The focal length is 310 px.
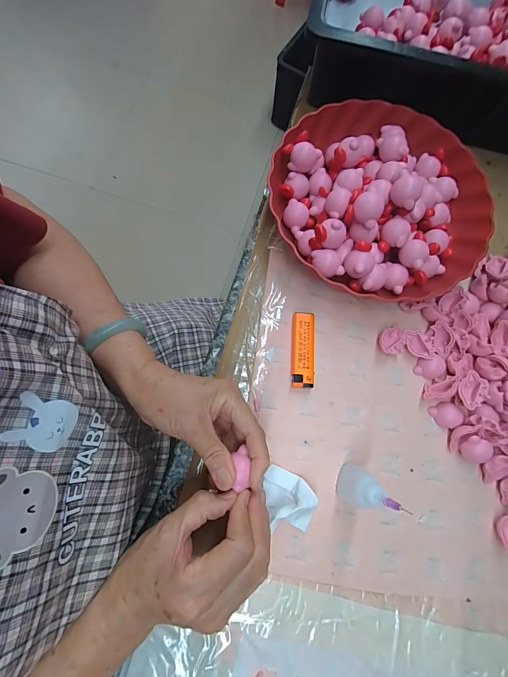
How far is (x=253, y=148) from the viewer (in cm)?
164.5

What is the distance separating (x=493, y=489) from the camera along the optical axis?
318 millimetres

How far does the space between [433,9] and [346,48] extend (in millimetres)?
272

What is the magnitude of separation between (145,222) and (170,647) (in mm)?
1397

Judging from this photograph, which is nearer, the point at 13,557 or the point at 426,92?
the point at 13,557

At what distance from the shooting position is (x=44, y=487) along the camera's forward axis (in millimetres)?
189

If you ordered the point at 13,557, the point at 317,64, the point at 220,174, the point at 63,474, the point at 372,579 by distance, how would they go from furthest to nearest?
the point at 220,174 > the point at 317,64 > the point at 372,579 > the point at 63,474 > the point at 13,557

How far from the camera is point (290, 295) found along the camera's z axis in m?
0.354

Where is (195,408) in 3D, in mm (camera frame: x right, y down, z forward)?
(-46, 56, 244)

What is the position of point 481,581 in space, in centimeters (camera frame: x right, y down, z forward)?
(21.9, 23.5, 29.5)

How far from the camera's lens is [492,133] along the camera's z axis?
42.6 cm

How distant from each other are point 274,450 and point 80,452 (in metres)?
0.173

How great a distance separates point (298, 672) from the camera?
0.263 m

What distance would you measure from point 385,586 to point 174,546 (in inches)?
8.37

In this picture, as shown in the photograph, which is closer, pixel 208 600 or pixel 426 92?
pixel 208 600

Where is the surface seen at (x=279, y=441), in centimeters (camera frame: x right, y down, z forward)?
(2.5, 10.4, 30.9)

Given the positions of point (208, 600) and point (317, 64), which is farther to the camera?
point (317, 64)

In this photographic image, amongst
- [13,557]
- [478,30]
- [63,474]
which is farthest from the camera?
[478,30]

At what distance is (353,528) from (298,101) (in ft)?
1.762

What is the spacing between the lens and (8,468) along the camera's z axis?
0.176 m

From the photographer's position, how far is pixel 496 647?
0.923 ft

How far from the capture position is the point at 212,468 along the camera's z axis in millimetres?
239

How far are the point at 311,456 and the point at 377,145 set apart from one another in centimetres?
37.1
